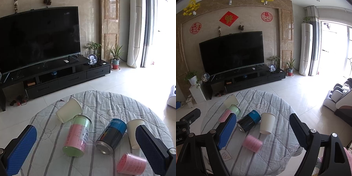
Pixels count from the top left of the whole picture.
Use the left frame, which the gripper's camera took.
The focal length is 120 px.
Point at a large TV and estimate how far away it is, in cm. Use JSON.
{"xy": [33, 39], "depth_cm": 149.6}
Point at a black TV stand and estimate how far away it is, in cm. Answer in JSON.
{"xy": [57, 80], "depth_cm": 176.9}
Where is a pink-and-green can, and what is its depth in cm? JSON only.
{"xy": [77, 136], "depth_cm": 33.4}
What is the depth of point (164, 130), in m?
0.388
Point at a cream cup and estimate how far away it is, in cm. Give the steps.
Position in the image: (69, 110)
Edges: (60, 121), (78, 102)
Size in pixels = √((78 − 60)² + (121 − 102)²) = 26 px
Actual size ≈ 10.1 cm
Distance from the camera = focal length × actual size / size in pixels = 120 × 10.1 / 26 = 46.6 cm
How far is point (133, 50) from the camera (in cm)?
245.8
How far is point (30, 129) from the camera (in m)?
0.099
